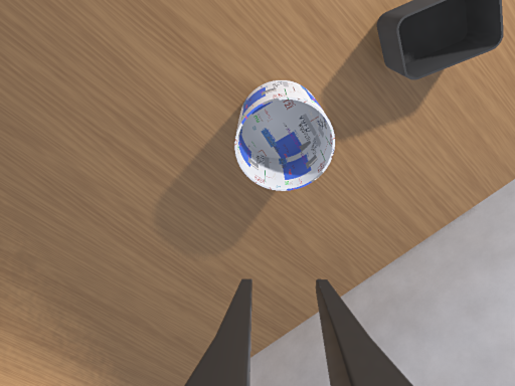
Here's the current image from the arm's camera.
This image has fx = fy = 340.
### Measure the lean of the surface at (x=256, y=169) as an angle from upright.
1°

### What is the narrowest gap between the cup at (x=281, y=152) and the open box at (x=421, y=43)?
78 millimeters

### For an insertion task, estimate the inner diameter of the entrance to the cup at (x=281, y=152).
90 millimeters

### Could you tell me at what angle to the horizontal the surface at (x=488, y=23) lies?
90°

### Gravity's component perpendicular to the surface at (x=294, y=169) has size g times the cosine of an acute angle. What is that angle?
89°

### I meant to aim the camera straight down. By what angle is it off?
30°

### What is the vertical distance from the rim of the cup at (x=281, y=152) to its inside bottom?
73 millimeters

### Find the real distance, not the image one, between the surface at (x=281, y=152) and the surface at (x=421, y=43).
183 millimeters

